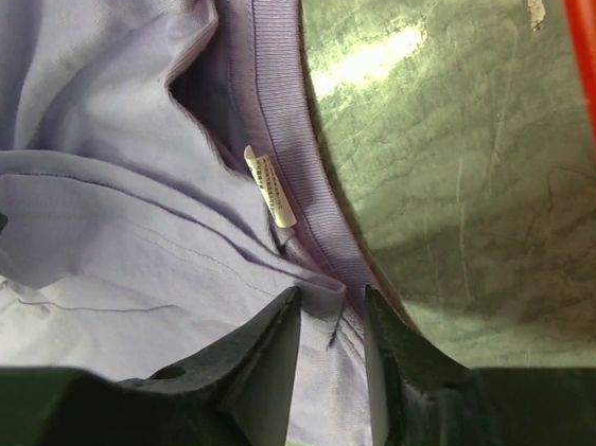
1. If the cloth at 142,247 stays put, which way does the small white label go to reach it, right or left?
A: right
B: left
B
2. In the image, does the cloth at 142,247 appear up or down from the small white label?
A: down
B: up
A
